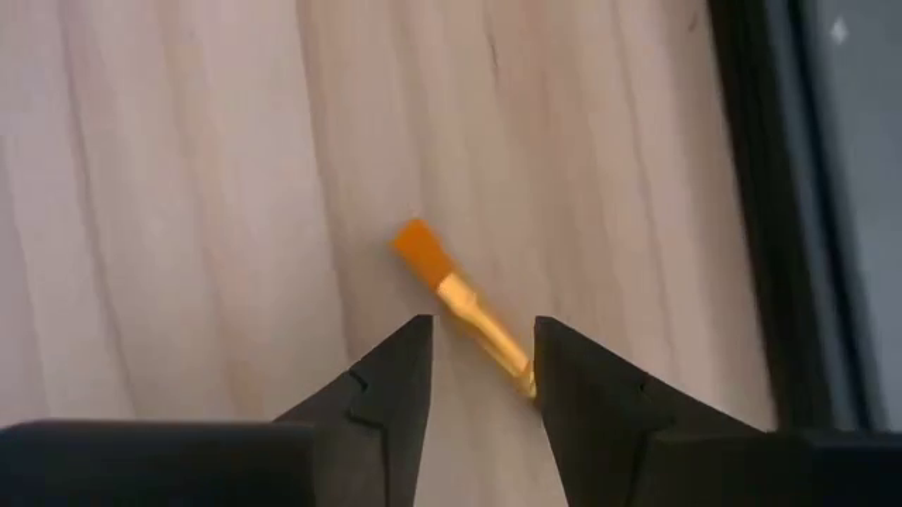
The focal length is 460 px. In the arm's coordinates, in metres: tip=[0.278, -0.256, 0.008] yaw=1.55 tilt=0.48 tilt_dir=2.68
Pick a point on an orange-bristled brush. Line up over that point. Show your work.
Orange-bristled brush: pixel (458, 300)
Spot straight below the gripper: (472, 327)
Gap right in the picture ≈ -0.004 m
Gap up in the picture ≈ 0.007 m
Picture right, in the arm's axes = (cos(yaw), sin(yaw)) = (cos(1.55), sin(1.55)) = (0.021, 1.000)
Picture up, in the arm's axes = (-sin(yaw), cos(yaw)) = (-1.000, 0.021)
Move = gap right × picture right + gap up × picture up = -0.004 × (0.021, 1.000) + 0.007 × (-1.000, 0.021) = (-0.007, -0.004) m
Target = tip + move = (0.278, -0.256) + (-0.007, -0.004) = (0.271, -0.260) m
Distance to move = √((-0.007)² + (-0.004)²) = 0.008 m
Lined up already (within 0.02 m)? 0.008 < 0.02, so yes
